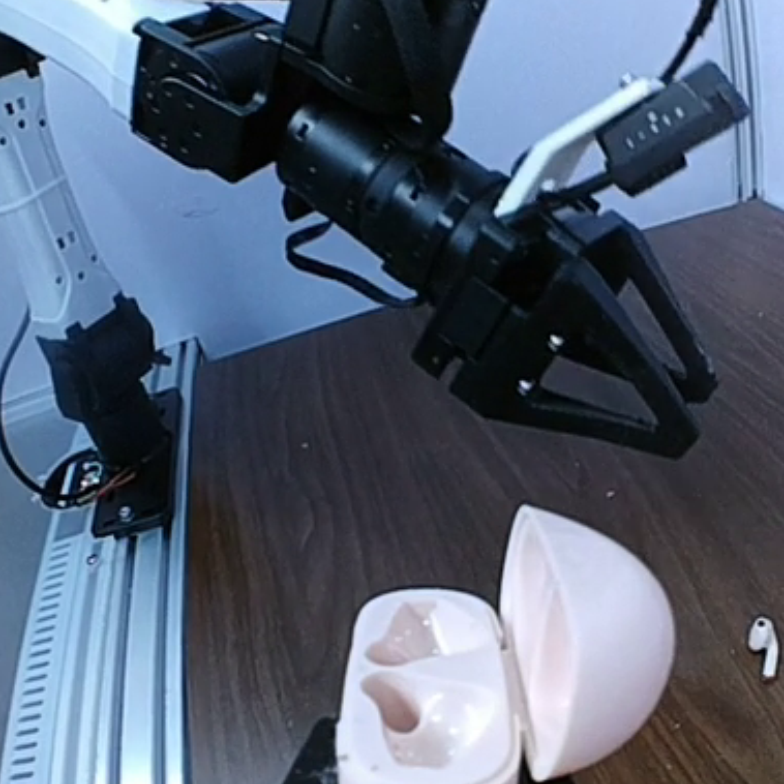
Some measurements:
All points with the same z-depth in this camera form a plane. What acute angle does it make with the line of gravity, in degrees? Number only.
32
